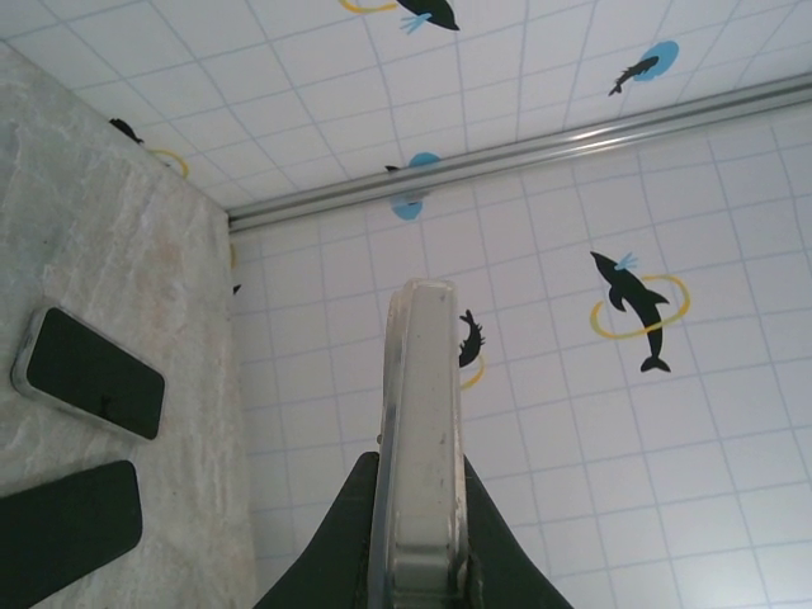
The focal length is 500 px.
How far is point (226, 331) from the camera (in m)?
0.672
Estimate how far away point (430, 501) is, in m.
0.068
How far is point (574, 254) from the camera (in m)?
0.714
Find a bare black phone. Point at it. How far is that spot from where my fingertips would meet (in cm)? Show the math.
Where the fingertips would meet: at (411, 478), depth ~ 9.6 cm
Bare black phone: at (71, 368), depth ~ 39.0 cm
Ahead = object depth - fingertip depth = 39.0 - 9.6 = 29.4 cm
Right of the fingertips ~ -26.5 cm
Down from the fingertips ~ 1.6 cm
Distance = sqrt(ahead**2 + right**2 + down**2) = sqrt(29.4**2 + (-26.5)**2 + 1.6**2) = 39.6 cm
